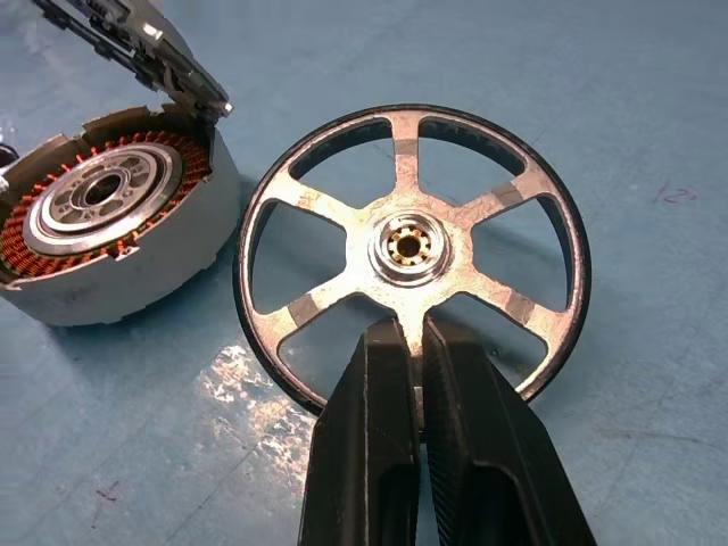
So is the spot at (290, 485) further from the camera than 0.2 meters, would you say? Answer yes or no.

No.

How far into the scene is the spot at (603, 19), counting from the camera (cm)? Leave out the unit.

24.0

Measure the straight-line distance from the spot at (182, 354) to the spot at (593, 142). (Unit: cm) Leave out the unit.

18.3

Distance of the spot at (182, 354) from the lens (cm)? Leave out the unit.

15.9

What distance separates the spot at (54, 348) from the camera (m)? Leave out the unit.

0.173

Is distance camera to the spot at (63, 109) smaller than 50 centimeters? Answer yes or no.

Yes.

